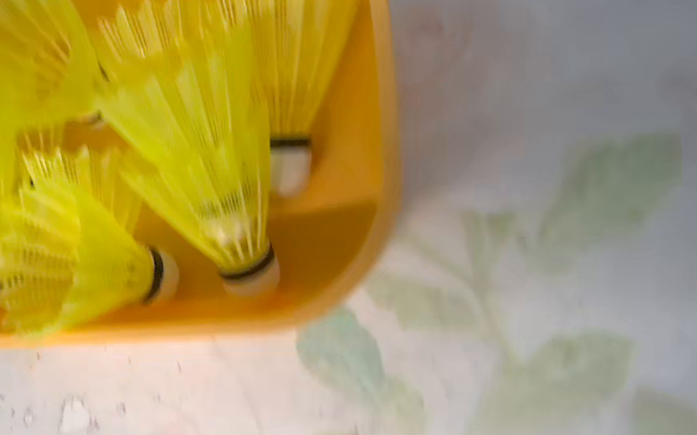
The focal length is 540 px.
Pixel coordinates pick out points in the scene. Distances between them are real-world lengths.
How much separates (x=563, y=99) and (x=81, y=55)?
0.21m

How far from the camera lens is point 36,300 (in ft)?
0.69

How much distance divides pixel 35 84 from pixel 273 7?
12.4 centimetres

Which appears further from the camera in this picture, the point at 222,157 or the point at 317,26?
the point at 317,26

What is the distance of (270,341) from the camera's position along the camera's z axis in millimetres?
254

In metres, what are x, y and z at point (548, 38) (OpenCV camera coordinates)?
(0.076, -0.068, 0.258)

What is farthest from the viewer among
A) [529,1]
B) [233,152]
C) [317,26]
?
[529,1]

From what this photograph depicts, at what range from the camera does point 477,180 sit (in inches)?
9.89

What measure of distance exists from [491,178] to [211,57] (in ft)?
0.41

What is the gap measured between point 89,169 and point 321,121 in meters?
0.11

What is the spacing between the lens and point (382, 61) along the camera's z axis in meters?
0.20

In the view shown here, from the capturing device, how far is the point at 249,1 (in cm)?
21.4

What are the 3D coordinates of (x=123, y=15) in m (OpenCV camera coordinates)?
(-0.096, -0.082, 0.221)

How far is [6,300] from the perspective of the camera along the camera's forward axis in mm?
205

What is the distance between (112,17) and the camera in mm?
260

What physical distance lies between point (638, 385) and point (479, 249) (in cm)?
6.8

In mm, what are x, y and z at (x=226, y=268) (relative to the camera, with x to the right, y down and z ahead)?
(-52, 20, 225)

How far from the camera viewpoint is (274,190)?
0.24 m

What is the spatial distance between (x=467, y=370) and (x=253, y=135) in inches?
4.87

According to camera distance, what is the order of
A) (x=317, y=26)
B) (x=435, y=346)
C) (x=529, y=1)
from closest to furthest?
(x=317, y=26), (x=435, y=346), (x=529, y=1)

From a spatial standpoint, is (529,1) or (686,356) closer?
(686,356)

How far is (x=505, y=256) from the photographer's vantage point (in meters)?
0.24

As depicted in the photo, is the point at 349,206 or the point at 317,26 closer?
the point at 317,26
